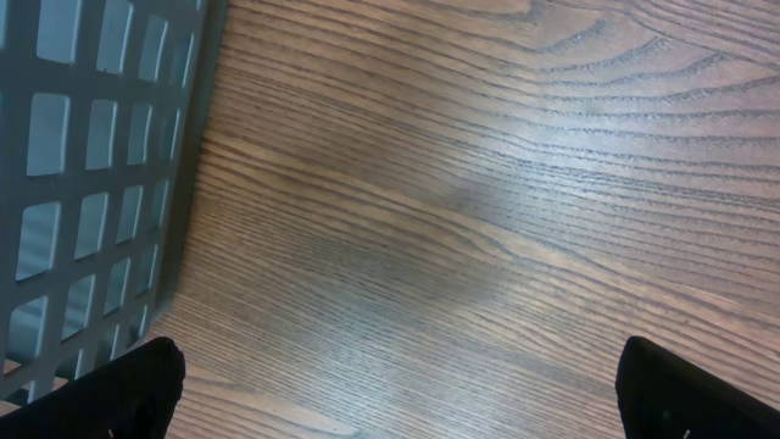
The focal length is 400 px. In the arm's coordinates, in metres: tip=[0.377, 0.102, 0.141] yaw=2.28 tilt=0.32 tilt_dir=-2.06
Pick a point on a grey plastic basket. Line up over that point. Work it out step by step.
Grey plastic basket: at (74, 244)
Going straight down, the gripper lands at: (420, 239)
Gap right in the picture ≈ -0.124 m
Gap up in the picture ≈ 0.015 m
Picture right, in the arm's axes = (cos(yaw), sin(yaw)) = (cos(2.28), sin(2.28)) = (-0.651, 0.759)
Picture up, in the arm's axes = (-sin(yaw), cos(yaw)) = (-0.759, -0.651)
Move = gap right * picture right + gap up * picture up = -0.124 * (-0.651, 0.759) + 0.015 * (-0.759, -0.651) = (0.069, -0.104) m
Target = tip + move = (0.377, 0.102) + (0.069, -0.104) = (0.446, -0.002) m
Length of the move = sqrt(0.069^2 + (-0.104)^2) = 0.125 m
Lined up already (within 0.02 m)? 0.125 >= 0.02, so no
